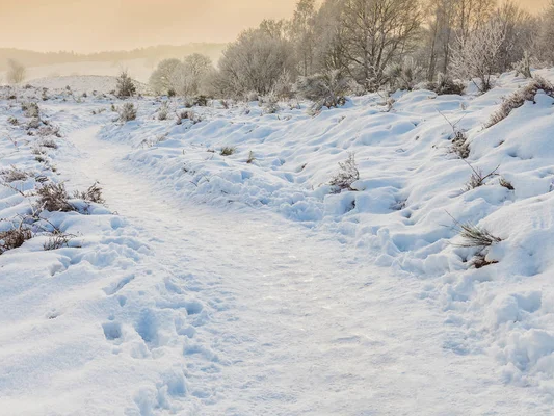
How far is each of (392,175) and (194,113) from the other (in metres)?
9.81

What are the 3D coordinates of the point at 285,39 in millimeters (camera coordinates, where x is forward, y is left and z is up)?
(36906, -816, 16609)

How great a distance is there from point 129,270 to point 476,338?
3.07 m

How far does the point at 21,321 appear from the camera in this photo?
2890 mm

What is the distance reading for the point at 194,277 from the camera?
384 centimetres

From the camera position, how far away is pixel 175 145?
33.3ft

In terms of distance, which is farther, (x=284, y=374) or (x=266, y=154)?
(x=266, y=154)

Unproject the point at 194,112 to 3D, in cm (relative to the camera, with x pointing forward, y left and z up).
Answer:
(1439, 315, 365)

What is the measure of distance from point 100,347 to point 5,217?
130 inches

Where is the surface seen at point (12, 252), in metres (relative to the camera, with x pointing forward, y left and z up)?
(3.92, 2.76, -0.46)

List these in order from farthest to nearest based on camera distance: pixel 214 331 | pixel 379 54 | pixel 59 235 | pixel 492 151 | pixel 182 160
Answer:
pixel 379 54 > pixel 182 160 > pixel 492 151 > pixel 59 235 > pixel 214 331

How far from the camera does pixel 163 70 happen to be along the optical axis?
52.0 meters

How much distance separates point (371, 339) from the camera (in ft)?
9.41

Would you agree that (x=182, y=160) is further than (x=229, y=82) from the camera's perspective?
No

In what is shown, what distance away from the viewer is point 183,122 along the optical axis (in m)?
12.8

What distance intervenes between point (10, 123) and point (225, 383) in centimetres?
1556

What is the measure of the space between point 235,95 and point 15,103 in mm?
11141

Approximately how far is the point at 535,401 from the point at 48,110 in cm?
2214

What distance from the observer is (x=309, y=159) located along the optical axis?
25.6 ft

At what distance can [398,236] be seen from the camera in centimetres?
434

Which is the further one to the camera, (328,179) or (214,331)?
(328,179)

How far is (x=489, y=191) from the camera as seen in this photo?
14.6ft

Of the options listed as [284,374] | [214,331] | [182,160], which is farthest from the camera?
[182,160]
